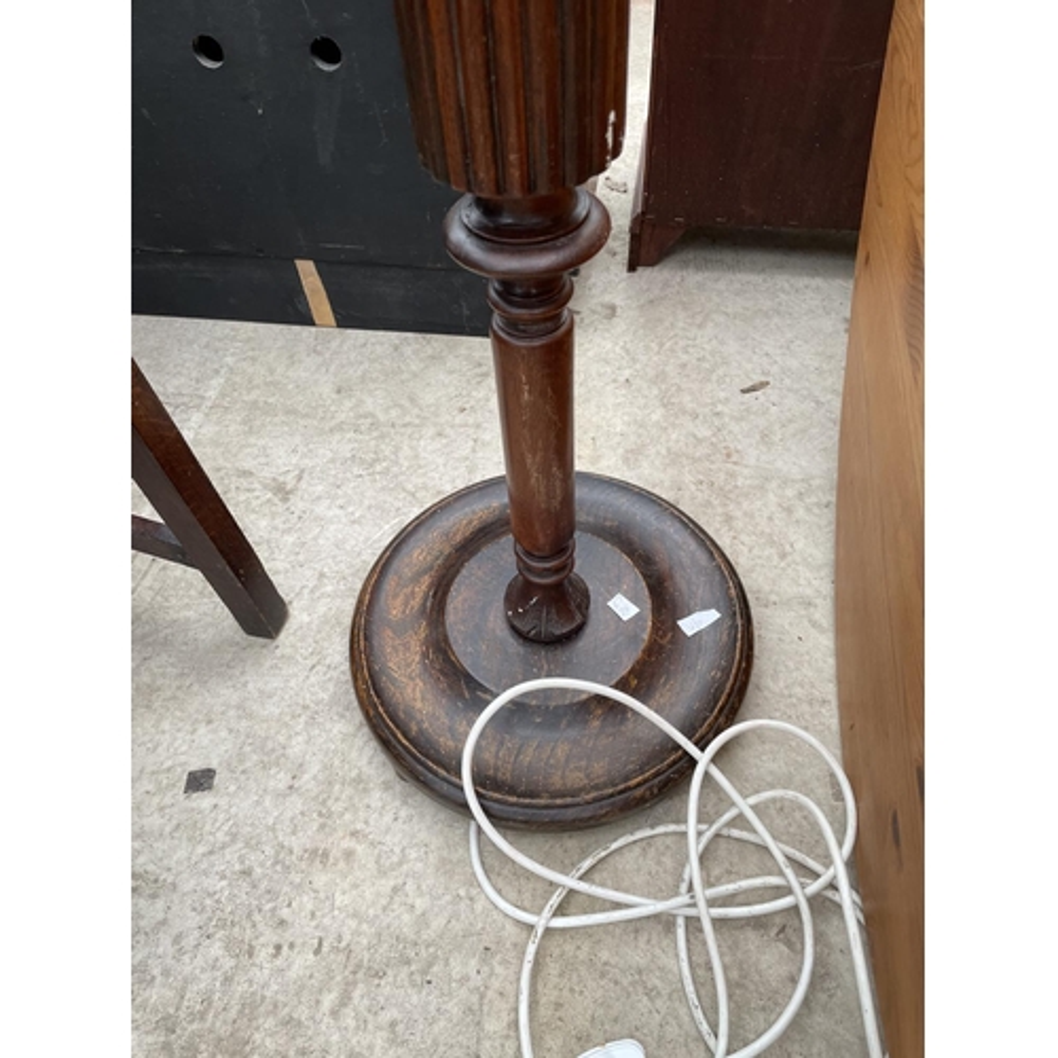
Query: What's the depth to the dark wooden chair leg located at (195, 517)? Use mm.
Result: 941 mm
